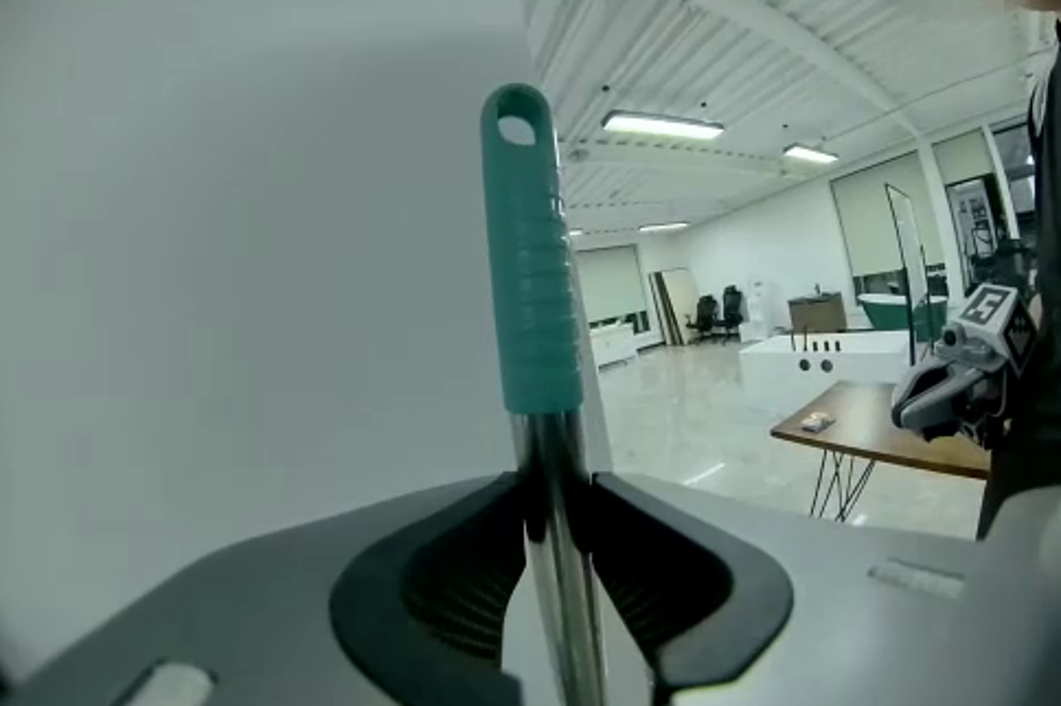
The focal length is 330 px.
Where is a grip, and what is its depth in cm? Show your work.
Position in the image: (529, 279)
Edge pixels: (490, 252), (569, 246)
Size in pixels = √((569 − 490)² + (252 − 246)²) = 79 px
True size ≈ 2.2 cm
Distance = focal length × true size / size in pixels = 330 × 2.2 / 79 = 9.2 cm
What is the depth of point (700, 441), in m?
2.587
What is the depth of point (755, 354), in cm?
289.9
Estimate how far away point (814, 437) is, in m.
0.887
